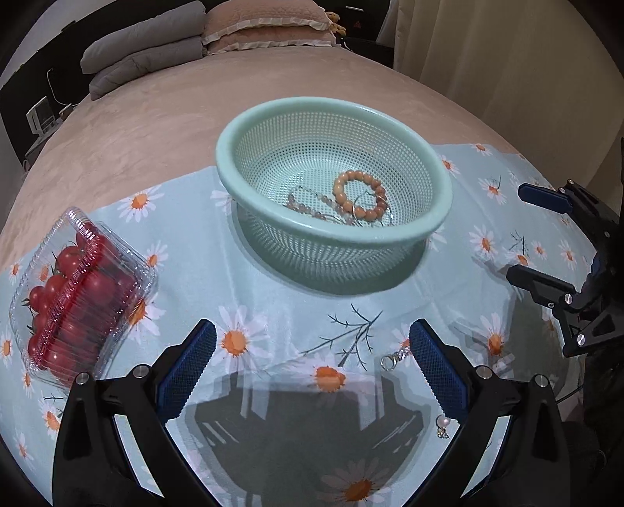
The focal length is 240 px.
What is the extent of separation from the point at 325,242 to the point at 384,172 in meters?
0.183

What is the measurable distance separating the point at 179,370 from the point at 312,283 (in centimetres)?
13.8

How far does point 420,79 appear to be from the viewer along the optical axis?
44.32 inches

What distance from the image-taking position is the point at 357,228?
0.138 metres

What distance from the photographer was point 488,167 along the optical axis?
0.343 m

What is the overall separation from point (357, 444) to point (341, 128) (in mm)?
320

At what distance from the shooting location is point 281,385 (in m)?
0.152

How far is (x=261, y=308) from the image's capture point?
18.2 cm

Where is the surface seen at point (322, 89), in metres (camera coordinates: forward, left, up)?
(0.452, -0.026, 0.368)

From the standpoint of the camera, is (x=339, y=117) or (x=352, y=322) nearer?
(x=352, y=322)

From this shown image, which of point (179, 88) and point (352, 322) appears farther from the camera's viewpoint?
point (179, 88)

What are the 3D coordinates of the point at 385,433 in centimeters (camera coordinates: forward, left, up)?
(13.5, -5.5, -13.4)

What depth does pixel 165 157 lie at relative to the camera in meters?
0.275

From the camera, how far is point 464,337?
18.1 cm

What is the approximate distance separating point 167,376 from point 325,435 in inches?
4.96

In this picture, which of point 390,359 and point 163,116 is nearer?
point 390,359

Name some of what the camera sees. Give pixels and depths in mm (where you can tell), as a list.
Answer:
- orange bead bracelet (357,191)
- daisy-print cloth (273,308): 183 mm
- pearl earring (443,424): 136 mm
- pink bed cover (164,125): 334 mm
- pale bead strand (307,210)
- mint-green perforated basket (439,218): 154 mm

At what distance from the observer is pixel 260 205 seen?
0.138m
